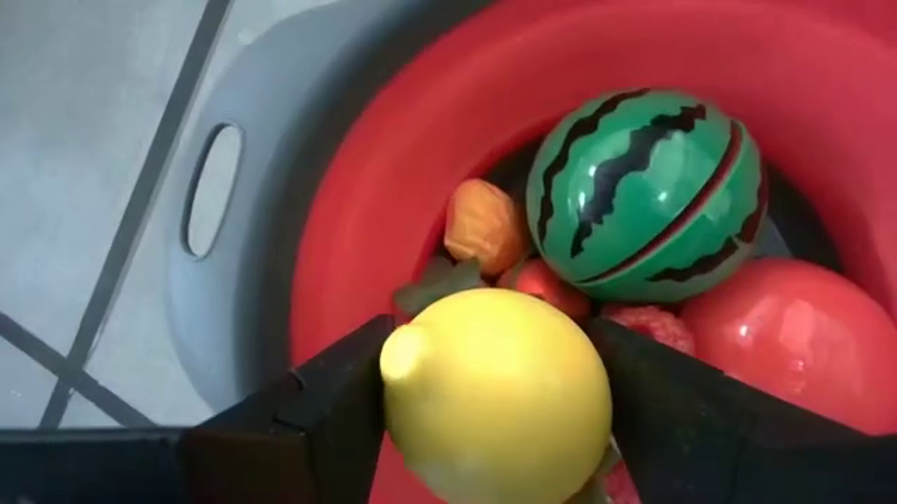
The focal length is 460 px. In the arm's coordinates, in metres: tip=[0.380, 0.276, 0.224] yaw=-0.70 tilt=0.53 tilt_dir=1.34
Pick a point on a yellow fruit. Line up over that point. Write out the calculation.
Yellow fruit: at (494, 373)
Going straight down, the gripper lands at: (494, 335)
Offset right in the image ≈ 0.005 m
Offset up in the image ≈ -0.005 m
Image right, in the arm's axes = (cos(yaw), sin(yaw)) = (cos(-0.70), sin(-0.70)) = (0.765, -0.644)
Image up, in the arm's axes = (-sin(yaw), cos(yaw)) = (0.644, 0.765)
Move = offset right × image right + offset up × image up = 0.005 × (0.765, -0.644) + (-0.005) × (0.644, 0.765) = (0.001, -0.007) m
New position = tip + move = (0.380, 0.276) + (0.001, -0.007) = (0.381, 0.269) m
Length of the move = √(0.001² + (-0.007)²) = 0.007 m
Lined up before moving (within 0.02 m)? 0.007 < 0.02, so yes
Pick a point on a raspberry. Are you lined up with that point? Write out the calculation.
Raspberry: at (649, 321)
Going straight down, the gripper lands at: (494, 335)
Offset right in the image ≈ 0.036 m
Offset up in the image ≈ 0.003 m
Image right, in the arm's axes = (cos(yaw), sin(yaw)) = (cos(-0.70), sin(-0.70)) = (0.765, -0.644)
Image up, in the arm's axes = (-sin(yaw), cos(yaw)) = (0.644, 0.765)
Move = offset right × image right + offset up × image up = 0.036 × (0.765, -0.644) + 0.003 × (0.644, 0.765) = (0.029, -0.021) m
New position = tip + move = (0.380, 0.276) + (0.029, -0.021) = (0.409, 0.255) m
Length of the move = √(0.029² + (-0.021)²) = 0.036 m
Lined up (within 0.02 m)? 0.036 ≥ 0.02, so no
